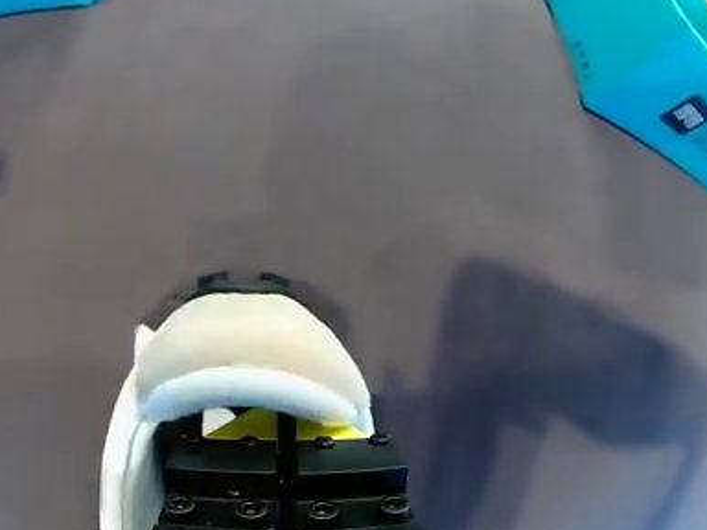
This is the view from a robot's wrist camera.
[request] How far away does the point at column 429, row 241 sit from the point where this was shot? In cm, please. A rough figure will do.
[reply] 22 centimeters
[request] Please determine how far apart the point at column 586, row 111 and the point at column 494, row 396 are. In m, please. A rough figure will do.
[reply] 0.26 meters
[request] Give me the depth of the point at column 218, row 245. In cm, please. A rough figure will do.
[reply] 18 centimeters
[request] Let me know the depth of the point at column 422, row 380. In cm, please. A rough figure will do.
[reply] 20 centimeters
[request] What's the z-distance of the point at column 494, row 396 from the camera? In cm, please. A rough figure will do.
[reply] 21 centimeters
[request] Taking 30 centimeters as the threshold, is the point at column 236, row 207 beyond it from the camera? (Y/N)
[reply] N
